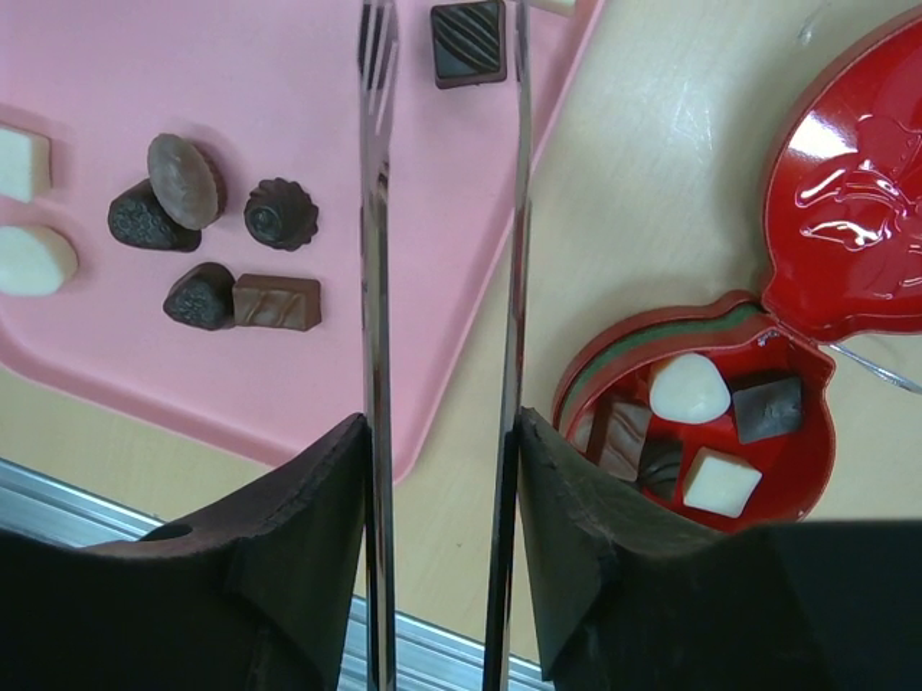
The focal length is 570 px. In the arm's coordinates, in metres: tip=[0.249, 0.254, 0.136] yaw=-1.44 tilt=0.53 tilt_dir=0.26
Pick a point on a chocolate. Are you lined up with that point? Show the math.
Chocolate: at (468, 29)
Going straight down, the gripper lands at: (469, 314)
Gap right in the picture: about 0.003 m
Gap up in the picture: about 0.105 m
Picture right, in the arm's axes = (cos(yaw), sin(yaw)) = (cos(-1.44), sin(-1.44)) = (0.130, -0.991)
Picture up, in the arm's axes = (-sin(yaw), cos(yaw)) = (0.991, 0.130)
Move = gap right * picture right + gap up * picture up = 0.003 * (0.130, -0.991) + 0.105 * (0.991, 0.130) = (0.104, 0.011) m
New position = tip + move = (0.249, 0.254) + (0.104, 0.011) = (0.353, 0.265) m
Length of the move = sqrt(0.104^2 + 0.011^2) = 0.105 m
Lined up (within 0.02 m)? 0.105 >= 0.02, so no
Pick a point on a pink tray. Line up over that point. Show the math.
Pink tray: at (254, 79)
Going straight down, the gripper lands at: (469, 314)
Gap right in the picture: about -0.082 m
Gap up in the picture: about 0.093 m
Picture right, in the arm's axes = (cos(yaw), sin(yaw)) = (cos(-1.44), sin(-1.44)) = (0.130, -0.991)
Picture up, in the arm's axes = (-sin(yaw), cos(yaw)) = (0.991, 0.130)
Move = gap right * picture right + gap up * picture up = -0.082 * (0.130, -0.991) + 0.093 * (0.991, 0.130) = (0.082, 0.093) m
New position = tip + move = (0.249, 0.254) + (0.082, 0.093) = (0.331, 0.347) m
Length of the move = sqrt(0.082^2 + 0.093^2) = 0.124 m
Lined up before moving (within 0.02 m)? 0.124 >= 0.02, so no
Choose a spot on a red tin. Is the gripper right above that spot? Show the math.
Red tin: at (843, 180)
Going straight down, the gripper lands at: (469, 314)
Gap right in the picture: about 0.131 m
Gap up in the picture: about 0.056 m
Picture right, in the arm's axes = (cos(yaw), sin(yaw)) = (cos(-1.44), sin(-1.44)) = (0.130, -0.991)
Picture up, in the arm's axes = (-sin(yaw), cos(yaw)) = (0.991, 0.130)
Move = gap right * picture right + gap up * picture up = 0.131 * (0.130, -0.991) + 0.056 * (0.991, 0.130) = (0.073, -0.123) m
New position = tip + move = (0.249, 0.254) + (0.073, -0.123) = (0.322, 0.131) m
Length of the move = sqrt(0.073^2 + (-0.123)^2) = 0.143 m
Lined up (within 0.02 m)? 0.143 >= 0.02, so no
